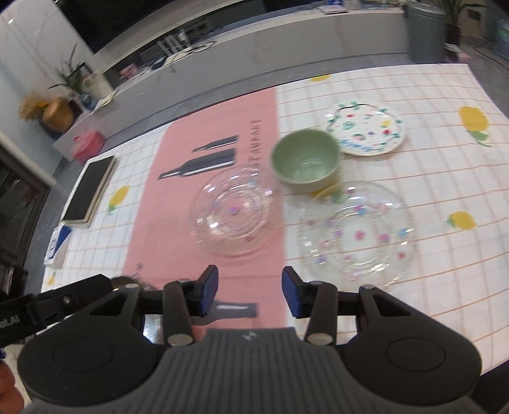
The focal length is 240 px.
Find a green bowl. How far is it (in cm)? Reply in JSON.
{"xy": [305, 159], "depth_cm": 34.2}
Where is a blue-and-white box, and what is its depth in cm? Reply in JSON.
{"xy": [59, 245], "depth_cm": 47.9}
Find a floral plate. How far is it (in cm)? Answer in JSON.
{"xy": [366, 127], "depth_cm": 34.5}
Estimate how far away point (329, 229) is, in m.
0.294
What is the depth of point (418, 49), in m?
0.876
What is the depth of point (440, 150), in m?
0.281
